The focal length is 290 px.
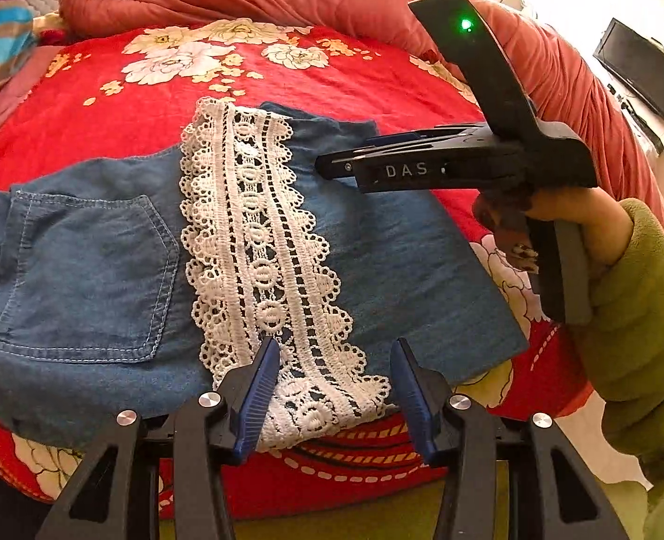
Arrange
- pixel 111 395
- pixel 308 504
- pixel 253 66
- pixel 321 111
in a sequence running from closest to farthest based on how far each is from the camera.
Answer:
pixel 111 395, pixel 308 504, pixel 321 111, pixel 253 66

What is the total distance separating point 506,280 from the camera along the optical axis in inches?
7.22

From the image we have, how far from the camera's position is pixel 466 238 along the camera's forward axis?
7.77 inches

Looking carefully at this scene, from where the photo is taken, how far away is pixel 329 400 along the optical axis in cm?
10.1

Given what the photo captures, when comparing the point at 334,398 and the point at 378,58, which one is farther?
the point at 378,58

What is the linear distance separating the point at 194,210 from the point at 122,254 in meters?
0.045

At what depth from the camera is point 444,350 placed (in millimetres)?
133

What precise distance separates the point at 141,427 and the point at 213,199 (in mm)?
106

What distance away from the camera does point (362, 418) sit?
10.2cm

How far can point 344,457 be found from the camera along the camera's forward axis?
0.114 metres

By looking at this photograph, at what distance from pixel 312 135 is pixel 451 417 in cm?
19.0

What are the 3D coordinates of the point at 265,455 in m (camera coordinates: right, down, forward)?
(-0.029, 0.081, 0.105)

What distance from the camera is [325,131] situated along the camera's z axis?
0.653 feet

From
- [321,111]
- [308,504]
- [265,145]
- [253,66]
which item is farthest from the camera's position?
[253,66]

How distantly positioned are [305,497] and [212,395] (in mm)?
79

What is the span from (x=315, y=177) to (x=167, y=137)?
0.133 m

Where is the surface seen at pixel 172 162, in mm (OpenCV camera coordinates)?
(-98, -67, 150)

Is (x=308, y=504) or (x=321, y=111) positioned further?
(x=321, y=111)

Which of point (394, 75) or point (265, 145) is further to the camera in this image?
point (394, 75)

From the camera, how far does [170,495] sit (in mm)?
85

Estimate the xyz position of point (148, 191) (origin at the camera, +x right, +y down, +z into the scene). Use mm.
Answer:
(-106, -46, 138)

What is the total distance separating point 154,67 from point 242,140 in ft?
0.926

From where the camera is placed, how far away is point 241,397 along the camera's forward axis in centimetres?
7.7
